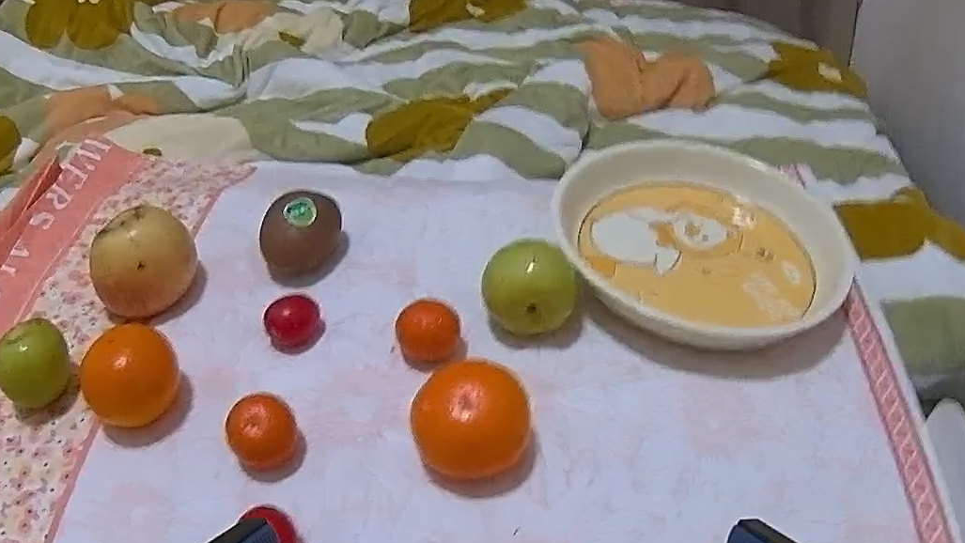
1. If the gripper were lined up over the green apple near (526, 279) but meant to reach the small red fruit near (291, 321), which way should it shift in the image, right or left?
Left.
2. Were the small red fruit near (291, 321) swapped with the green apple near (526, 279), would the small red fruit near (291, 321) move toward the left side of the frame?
No.
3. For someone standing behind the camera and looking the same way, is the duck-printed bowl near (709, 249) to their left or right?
Right.
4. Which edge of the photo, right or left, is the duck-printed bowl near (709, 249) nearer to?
Right.
